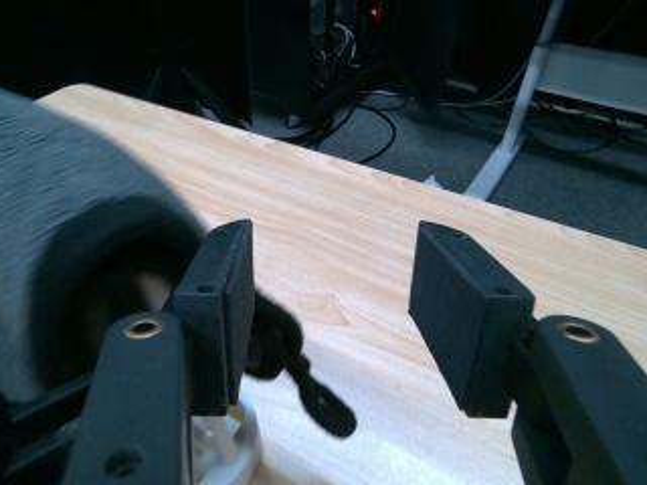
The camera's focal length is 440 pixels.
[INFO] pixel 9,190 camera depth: 112 mm
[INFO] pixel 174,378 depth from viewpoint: 58 mm
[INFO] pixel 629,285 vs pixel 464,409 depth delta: 240 mm
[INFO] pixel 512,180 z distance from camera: 1465 mm
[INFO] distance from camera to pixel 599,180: 1466 mm
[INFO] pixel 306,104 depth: 1588 mm
